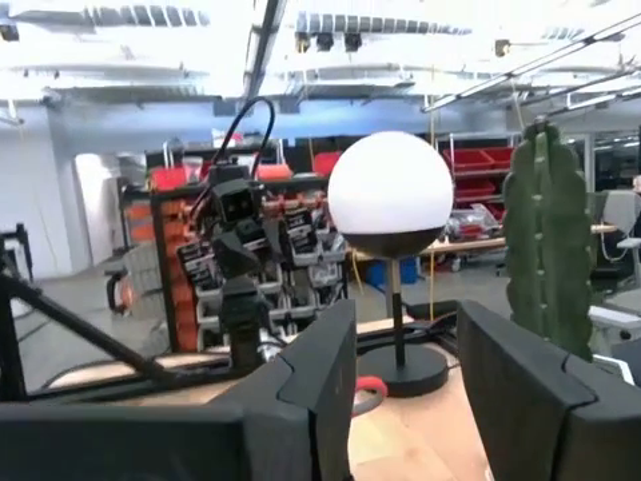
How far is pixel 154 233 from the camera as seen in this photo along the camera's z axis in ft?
8.606

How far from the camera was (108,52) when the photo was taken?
443.1cm

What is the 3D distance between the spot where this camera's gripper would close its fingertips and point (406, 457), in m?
0.470

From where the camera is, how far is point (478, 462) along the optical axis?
47.5cm

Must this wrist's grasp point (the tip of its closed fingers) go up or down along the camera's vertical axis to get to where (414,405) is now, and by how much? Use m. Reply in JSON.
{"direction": "down", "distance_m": 0.221}

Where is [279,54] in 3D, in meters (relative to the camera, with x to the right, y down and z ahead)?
(-0.419, -1.965, 4.610)

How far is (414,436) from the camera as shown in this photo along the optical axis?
1.781 feet

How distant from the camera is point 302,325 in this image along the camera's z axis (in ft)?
8.049

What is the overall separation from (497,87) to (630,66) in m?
1.482

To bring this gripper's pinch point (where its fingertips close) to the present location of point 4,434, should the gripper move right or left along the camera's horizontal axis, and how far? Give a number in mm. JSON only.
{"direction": "left", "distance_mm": 47}

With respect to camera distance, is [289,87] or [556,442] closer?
[556,442]

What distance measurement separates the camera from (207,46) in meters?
4.356

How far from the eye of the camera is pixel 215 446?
36 mm

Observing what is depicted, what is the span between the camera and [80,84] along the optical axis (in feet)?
15.805

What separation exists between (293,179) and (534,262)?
6.678 feet

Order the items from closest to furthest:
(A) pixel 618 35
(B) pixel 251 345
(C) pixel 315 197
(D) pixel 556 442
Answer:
(D) pixel 556 442, (B) pixel 251 345, (C) pixel 315 197, (A) pixel 618 35

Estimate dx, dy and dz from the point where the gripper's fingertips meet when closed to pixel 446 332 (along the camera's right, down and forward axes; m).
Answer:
(0.231, 0.164, 0.734)

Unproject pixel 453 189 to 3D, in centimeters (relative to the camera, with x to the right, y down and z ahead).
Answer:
(20.3, -7.8, 64.1)

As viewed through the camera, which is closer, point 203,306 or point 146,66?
point 203,306

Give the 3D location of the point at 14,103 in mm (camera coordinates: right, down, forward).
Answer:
(-3273, -1471, 4949)

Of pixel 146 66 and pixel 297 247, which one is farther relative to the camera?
pixel 146 66

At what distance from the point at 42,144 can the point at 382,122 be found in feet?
12.529

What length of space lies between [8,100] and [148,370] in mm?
5432

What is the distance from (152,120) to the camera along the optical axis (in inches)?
202.79

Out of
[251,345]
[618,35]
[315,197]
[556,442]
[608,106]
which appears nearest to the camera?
[556,442]

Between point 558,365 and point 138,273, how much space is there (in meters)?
2.838

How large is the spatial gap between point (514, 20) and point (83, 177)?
16.285 feet
